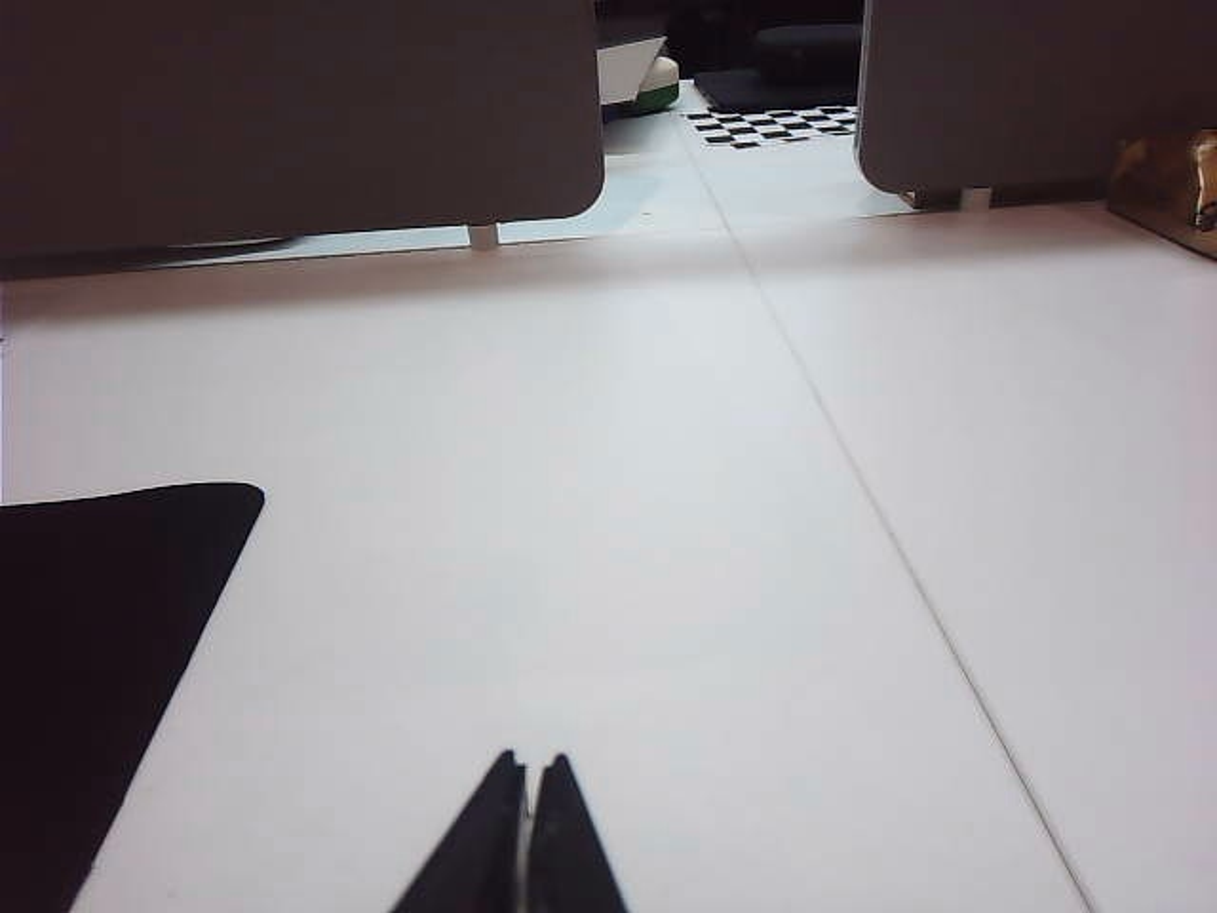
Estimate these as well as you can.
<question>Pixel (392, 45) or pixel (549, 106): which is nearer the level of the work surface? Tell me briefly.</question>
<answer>It's pixel (549, 106).</answer>
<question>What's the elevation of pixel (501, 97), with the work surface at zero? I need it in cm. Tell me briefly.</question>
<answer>Its height is 11.6cm.</answer>
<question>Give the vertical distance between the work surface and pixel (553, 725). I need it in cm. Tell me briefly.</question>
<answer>Its height is 0.0cm.</answer>
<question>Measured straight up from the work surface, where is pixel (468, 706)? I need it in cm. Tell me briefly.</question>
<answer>Its height is 0.0cm.</answer>
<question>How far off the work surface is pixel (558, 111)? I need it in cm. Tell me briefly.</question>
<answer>It's 10.3cm up.</answer>
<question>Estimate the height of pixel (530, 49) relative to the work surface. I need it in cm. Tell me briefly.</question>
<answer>It's 14.6cm up.</answer>
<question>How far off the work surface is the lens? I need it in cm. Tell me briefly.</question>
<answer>It's 22.5cm up.</answer>
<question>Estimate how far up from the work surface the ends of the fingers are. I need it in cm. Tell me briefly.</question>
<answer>The drop is 14.3cm.</answer>
